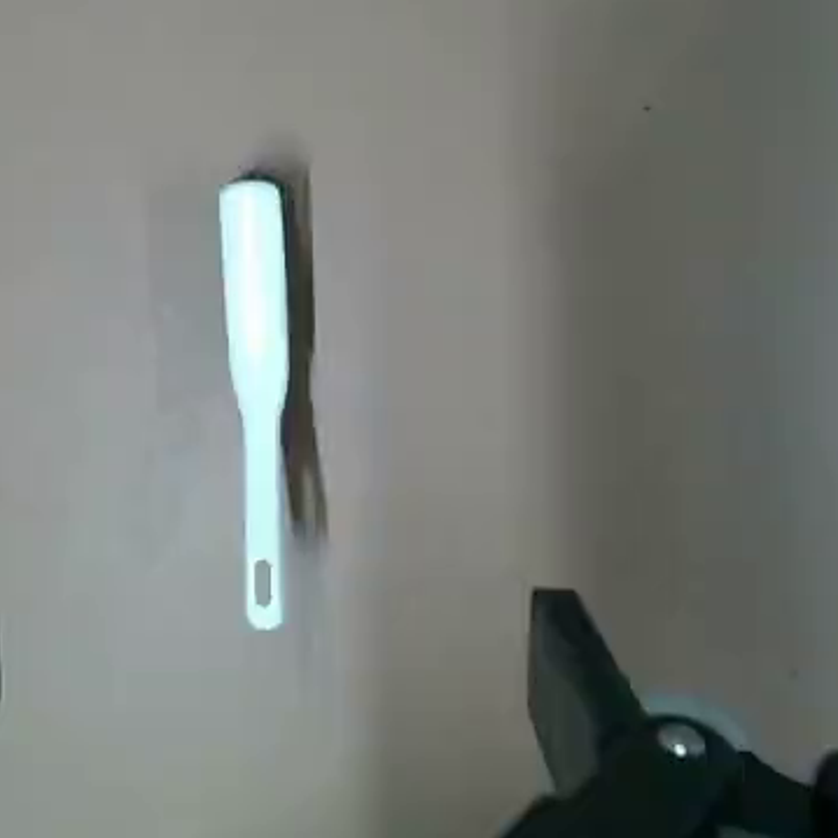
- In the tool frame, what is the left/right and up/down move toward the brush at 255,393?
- 1.5 inches to the left, 2.1 inches down
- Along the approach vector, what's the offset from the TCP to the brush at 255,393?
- 16.1 inches
